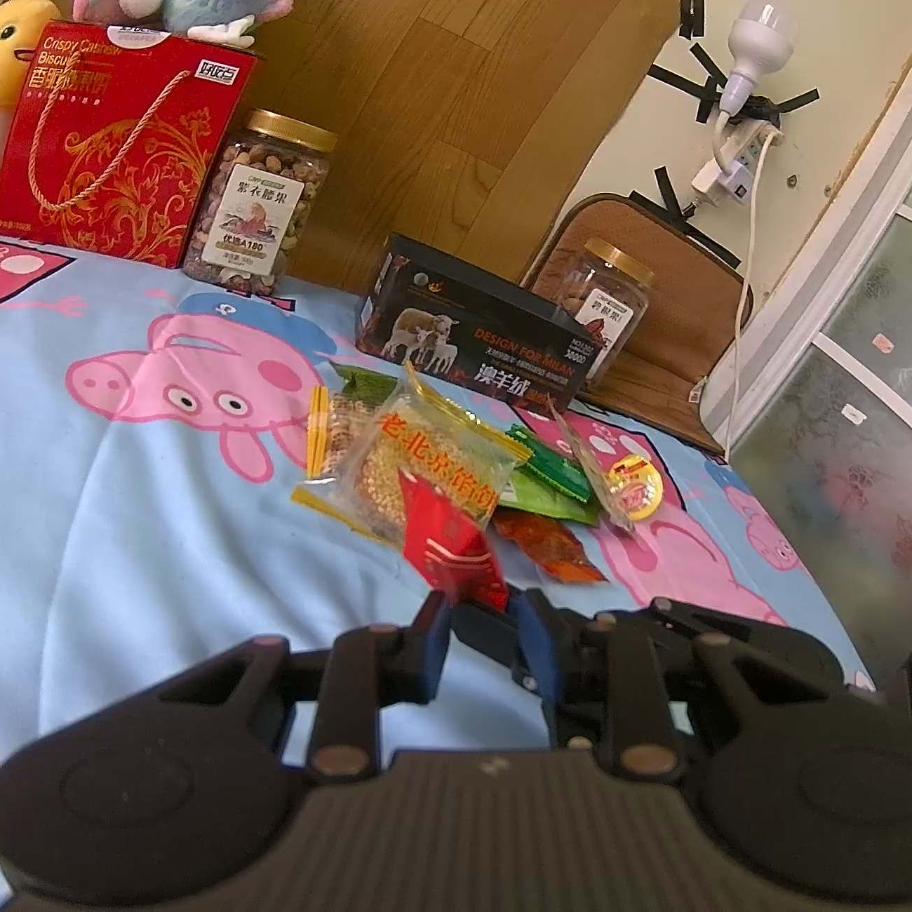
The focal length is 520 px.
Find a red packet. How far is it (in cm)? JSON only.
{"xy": [451, 544], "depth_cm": 15.7}
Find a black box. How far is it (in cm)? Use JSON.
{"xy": [482, 337], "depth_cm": 43.4}
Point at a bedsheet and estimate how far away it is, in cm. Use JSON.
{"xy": [130, 561], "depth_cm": 17.0}
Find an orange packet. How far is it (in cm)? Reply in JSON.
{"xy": [548, 548], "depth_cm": 29.8}
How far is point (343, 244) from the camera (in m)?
0.54
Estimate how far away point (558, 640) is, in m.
0.10
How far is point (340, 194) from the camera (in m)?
0.50
